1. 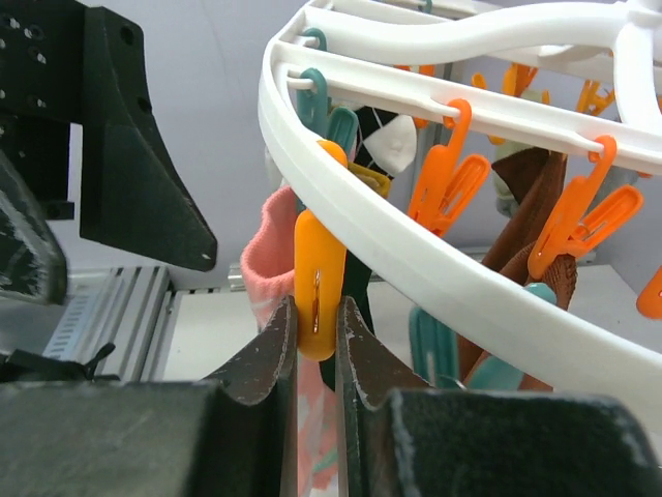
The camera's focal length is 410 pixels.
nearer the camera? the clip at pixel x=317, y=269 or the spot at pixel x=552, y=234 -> the clip at pixel x=317, y=269
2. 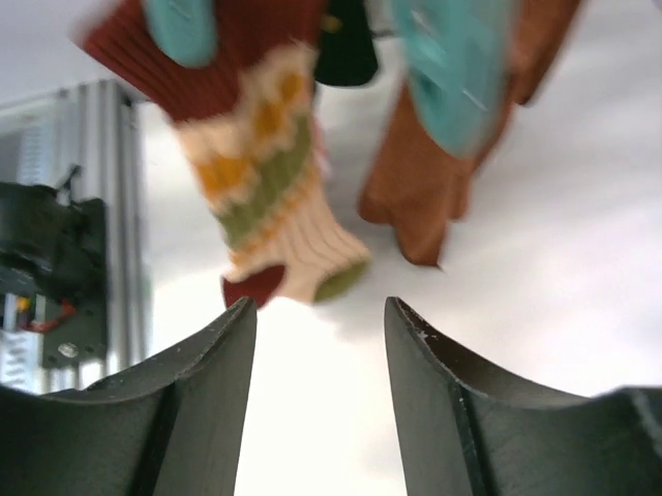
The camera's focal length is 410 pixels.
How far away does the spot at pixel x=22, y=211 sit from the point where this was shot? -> 342 mm
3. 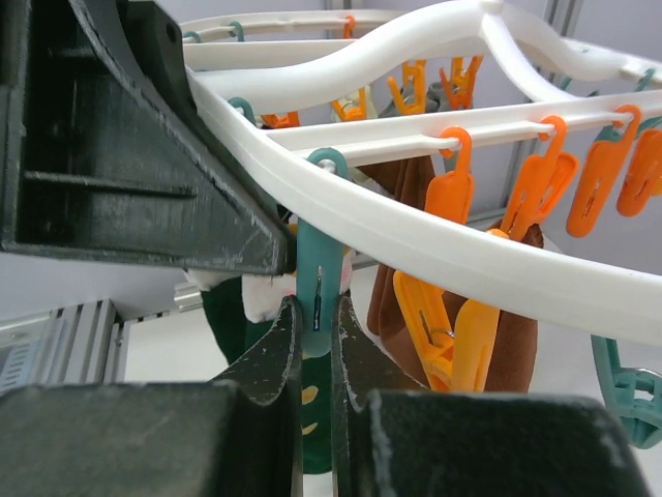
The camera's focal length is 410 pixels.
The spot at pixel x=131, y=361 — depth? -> 564 mm
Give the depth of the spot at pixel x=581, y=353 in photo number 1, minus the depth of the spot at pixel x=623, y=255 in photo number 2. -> -322 mm
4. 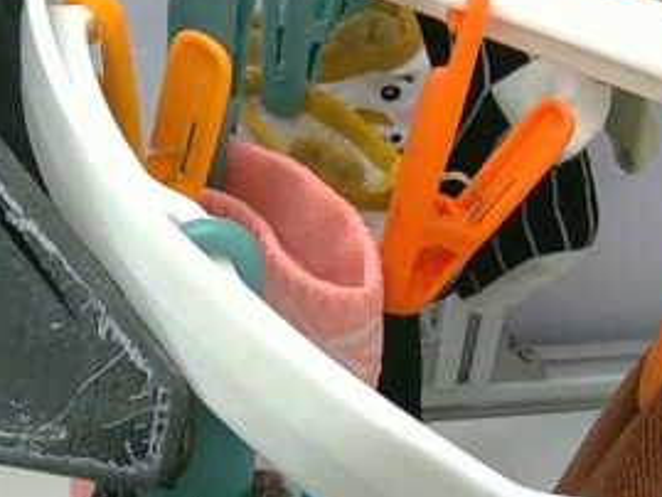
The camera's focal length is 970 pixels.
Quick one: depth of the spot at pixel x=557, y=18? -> 188 mm
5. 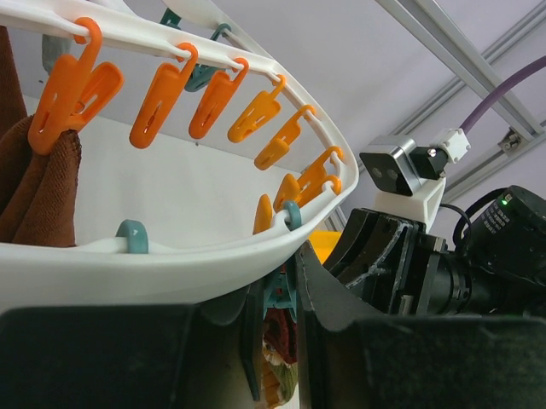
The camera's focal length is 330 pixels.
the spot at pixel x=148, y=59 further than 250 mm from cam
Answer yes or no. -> yes
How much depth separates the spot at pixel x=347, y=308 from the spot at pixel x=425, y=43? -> 253 mm
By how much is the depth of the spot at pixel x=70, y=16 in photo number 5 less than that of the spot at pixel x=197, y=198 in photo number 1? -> 461 mm
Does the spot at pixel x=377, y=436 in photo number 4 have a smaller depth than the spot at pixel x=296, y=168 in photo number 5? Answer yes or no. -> yes
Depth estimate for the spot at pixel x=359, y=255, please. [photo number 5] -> 236 mm
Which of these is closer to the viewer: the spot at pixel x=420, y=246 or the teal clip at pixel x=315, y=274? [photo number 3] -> the spot at pixel x=420, y=246
